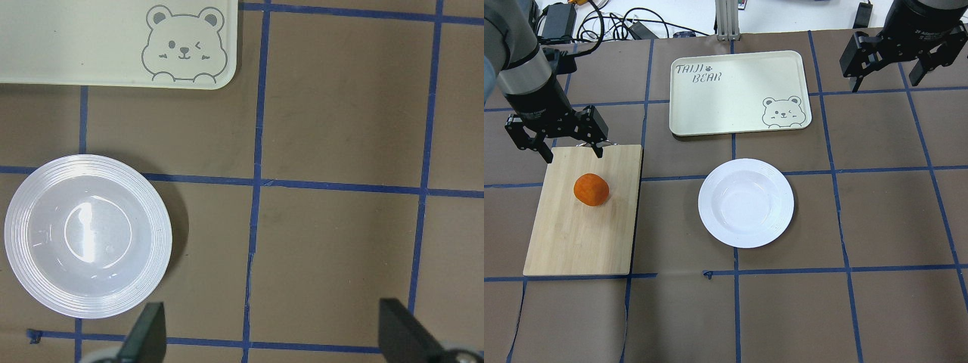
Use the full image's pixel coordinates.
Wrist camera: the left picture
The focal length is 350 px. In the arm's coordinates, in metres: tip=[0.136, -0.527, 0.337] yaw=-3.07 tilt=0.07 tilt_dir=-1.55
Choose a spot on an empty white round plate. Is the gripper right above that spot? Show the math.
Empty white round plate: pixel (87, 245)
Where the gripper would land: (252, 217)
Error right in the picture ≈ -0.234 m
Error up in the picture ≈ -0.036 m
Picture right, in the arm's axes = (cos(yaw), sin(yaw)) = (cos(-3.07), sin(-3.07)) = (-0.997, -0.072)
Picture up, in the arm's axes = (-sin(yaw), cos(yaw)) = (0.072, -0.997)
Move = error right × picture right + error up × picture up = -0.234 × (-0.997, -0.072) + (-0.036) × (0.072, -0.997) = (0.231, 0.053) m
Goal = tip + move = (0.136, -0.527) + (0.231, 0.053) = (0.367, -0.474) m
Length of the move = √(0.231² + 0.053²) = 0.237 m
Lined up (within 0.02 m)? 0.237 ≥ 0.02, so no
